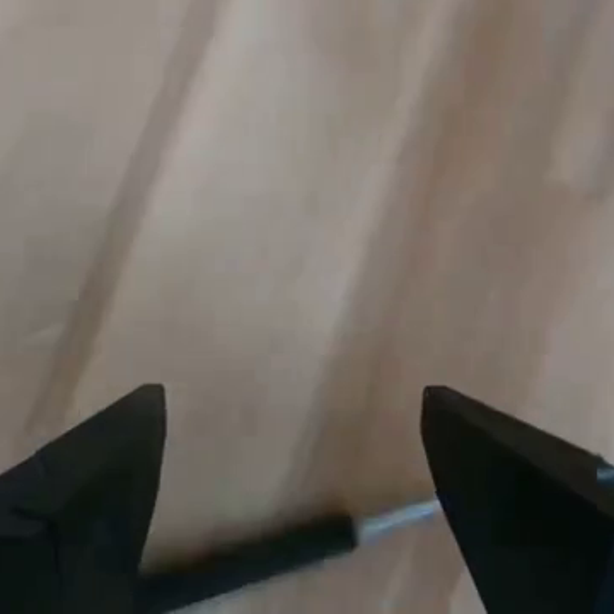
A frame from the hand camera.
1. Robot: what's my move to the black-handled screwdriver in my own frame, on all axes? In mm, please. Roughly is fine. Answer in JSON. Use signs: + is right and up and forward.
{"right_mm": -1, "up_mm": -37, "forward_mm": 0}
